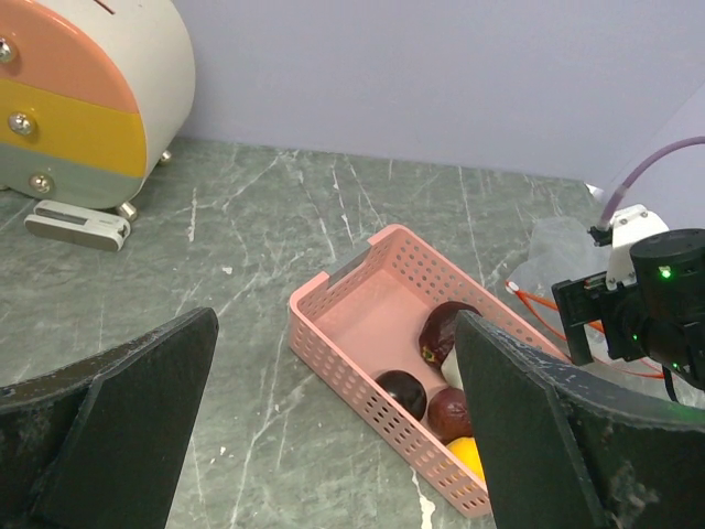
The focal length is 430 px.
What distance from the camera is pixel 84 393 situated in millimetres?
84

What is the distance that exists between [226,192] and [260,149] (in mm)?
126

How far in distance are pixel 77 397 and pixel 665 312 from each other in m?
0.41

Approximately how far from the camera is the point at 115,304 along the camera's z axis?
47.8cm

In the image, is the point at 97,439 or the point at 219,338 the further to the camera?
the point at 219,338

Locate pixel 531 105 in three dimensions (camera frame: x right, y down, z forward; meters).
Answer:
(0.326, -0.293, 0.774)

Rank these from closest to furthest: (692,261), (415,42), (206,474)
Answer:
(692,261) < (206,474) < (415,42)

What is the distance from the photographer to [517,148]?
2.810 ft

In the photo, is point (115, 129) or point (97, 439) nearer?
point (97, 439)

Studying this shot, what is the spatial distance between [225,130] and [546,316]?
58.3 cm

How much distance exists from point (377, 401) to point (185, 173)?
438 millimetres

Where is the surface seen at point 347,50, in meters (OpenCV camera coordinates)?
(-0.006, -0.320, 0.631)

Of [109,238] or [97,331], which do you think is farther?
[109,238]

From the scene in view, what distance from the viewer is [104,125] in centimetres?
43.3

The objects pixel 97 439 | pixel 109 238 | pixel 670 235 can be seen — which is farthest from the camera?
pixel 109 238

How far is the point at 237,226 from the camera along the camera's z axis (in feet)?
1.97

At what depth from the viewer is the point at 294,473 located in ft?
1.38

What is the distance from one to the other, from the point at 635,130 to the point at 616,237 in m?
0.60

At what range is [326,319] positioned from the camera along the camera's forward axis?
21.26 inches

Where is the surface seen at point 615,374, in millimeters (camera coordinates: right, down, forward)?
(373, 151, 603)

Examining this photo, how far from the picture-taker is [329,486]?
0.42 metres

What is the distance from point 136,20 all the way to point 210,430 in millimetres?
420

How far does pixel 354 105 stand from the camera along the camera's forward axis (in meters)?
0.71
